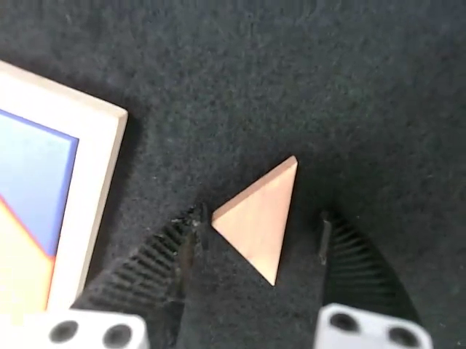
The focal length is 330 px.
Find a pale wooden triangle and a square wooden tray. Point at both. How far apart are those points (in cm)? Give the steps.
Pale wooden triangle: at (258, 218), depth: about 11.4 cm
Square wooden tray: at (98, 156), depth: about 10.4 cm
Gap across the image: about 5.5 cm
Depth gap = 11.4 - 10.4 = 1.0 cm
Straight-line distance = sqrt(gap across the image^2 + depth gap^2) = sqrt(5.5^2 + 1.0^2) = 5.6 cm
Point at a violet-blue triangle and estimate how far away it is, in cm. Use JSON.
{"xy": [33, 171], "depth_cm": 10.8}
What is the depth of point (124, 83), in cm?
9.9
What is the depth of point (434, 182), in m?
0.111
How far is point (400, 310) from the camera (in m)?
0.080
